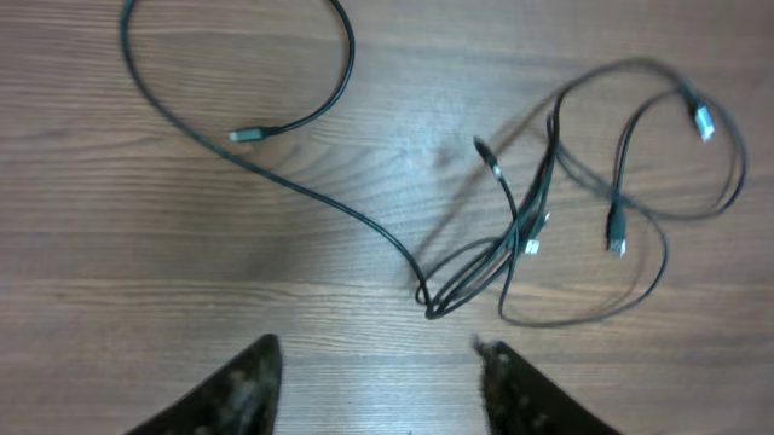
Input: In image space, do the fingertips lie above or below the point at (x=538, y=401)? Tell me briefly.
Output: In the picture, the fingertips are above the point at (x=538, y=401).
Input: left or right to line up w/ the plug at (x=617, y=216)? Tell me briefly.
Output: It's right for the plug at (x=617, y=216).
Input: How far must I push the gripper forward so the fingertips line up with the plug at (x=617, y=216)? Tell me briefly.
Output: 27.1 cm ahead.
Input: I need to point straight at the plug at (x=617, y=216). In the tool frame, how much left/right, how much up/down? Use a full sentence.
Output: Move the gripper 22.2 cm to the right and 9.4 cm down.
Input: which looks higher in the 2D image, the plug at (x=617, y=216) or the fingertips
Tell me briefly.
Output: The plug at (x=617, y=216) is higher in the 2D image.
